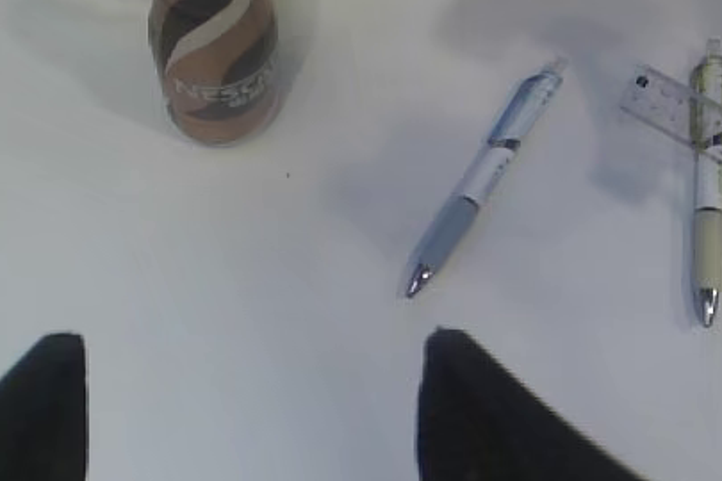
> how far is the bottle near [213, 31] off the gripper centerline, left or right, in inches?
Left by 0.5 inches
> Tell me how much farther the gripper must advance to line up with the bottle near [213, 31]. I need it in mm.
241 millimetres
